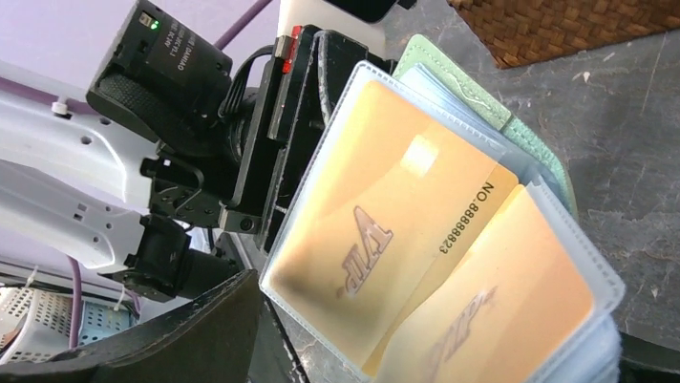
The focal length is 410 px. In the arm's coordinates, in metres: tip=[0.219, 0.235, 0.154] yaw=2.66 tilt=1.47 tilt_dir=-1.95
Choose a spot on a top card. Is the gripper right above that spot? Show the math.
Top card: pixel (373, 224)
Going straight down, the gripper lands at: (370, 276)
Offset right in the image ≈ 0.020 m
Offset up in the image ≈ 0.005 m
Image right, in the arm's axes = (cos(yaw), sin(yaw)) = (cos(2.66), sin(2.66)) = (-0.886, 0.463)
Image up, in the arm's axes = (-sin(yaw), cos(yaw)) = (-0.463, -0.886)
Move = offset right × image right + offset up × image up = 0.020 × (-0.886, 0.463) + 0.005 × (-0.463, -0.886) = (-0.020, 0.005) m
Target = tip + move = (0.219, 0.235) + (-0.020, 0.005) = (0.199, 0.240) m
Distance to move = √((-0.020)² + 0.005²) = 0.021 m
Lined up (within 0.02 m)? 0.021 ≥ 0.02, so no
